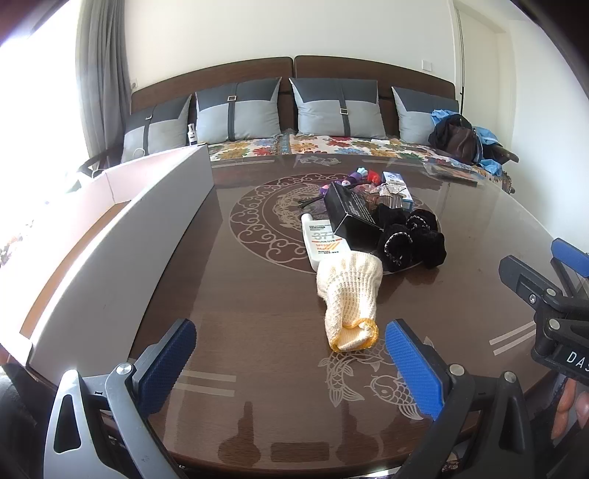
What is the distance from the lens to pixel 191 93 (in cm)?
116.6

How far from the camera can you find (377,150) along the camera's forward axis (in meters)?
0.963

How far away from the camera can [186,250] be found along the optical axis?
298 mm

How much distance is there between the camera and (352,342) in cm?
16.4

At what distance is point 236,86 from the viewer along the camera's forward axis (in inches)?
43.01

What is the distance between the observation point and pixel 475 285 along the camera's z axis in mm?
217

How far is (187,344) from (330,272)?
0.139 metres

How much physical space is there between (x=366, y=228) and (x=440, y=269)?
115mm

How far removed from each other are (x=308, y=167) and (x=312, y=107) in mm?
880

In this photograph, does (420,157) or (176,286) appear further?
(420,157)

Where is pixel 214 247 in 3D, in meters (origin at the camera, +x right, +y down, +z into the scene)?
(-0.101, -0.012, 0.300)

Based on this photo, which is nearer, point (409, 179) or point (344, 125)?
point (409, 179)

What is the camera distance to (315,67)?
1.104m

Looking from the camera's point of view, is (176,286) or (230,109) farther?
(230,109)

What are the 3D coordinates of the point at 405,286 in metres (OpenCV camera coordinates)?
(0.130, 0.034, 0.229)

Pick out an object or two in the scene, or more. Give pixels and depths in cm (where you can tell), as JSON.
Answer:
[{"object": "white sunscreen tube", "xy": [324, 240], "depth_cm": 27.5}, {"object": "blue-white toothpaste box", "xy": [398, 186]}, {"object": "round brown table", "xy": [258, 295], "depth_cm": 23.3}, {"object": "black box", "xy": [350, 216], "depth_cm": 24.7}, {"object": "large white open box", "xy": [122, 240], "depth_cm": 17.9}, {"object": "cream knit glove", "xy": [350, 295], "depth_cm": 18.6}]

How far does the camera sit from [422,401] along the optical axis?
2.44 inches

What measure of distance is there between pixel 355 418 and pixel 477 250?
1.026 feet
